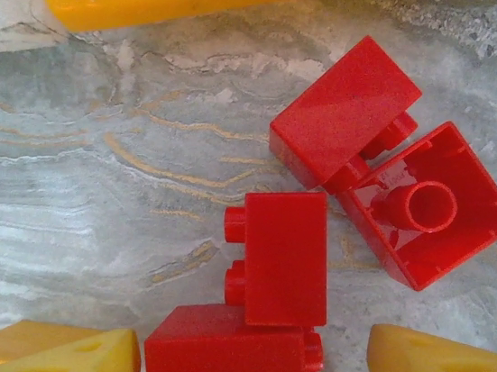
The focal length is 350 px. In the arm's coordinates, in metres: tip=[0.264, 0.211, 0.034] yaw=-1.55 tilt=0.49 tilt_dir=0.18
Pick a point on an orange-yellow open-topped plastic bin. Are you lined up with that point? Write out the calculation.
Orange-yellow open-topped plastic bin: pixel (83, 13)
Going straight down, the gripper lands at: (254, 344)
Error right in the picture ≈ -0.038 m
Error up in the picture ≈ 0.083 m
Picture right, in the arm's axes = (cos(yaw), sin(yaw)) = (cos(-1.55), sin(-1.55)) = (0.021, -1.000)
Picture up, in the arm's axes = (-sin(yaw), cos(yaw)) = (1.000, 0.021)
Move = error right × picture right + error up × picture up = -0.038 × (0.021, -1.000) + 0.083 × (1.000, 0.021) = (0.082, 0.040) m
New position = tip + move = (0.264, 0.211) + (0.082, 0.040) = (0.346, 0.251) m
Distance to move = √(0.082² + 0.040²) = 0.091 m
Lined up (within 0.02 m)? 0.091 ≥ 0.02, so no
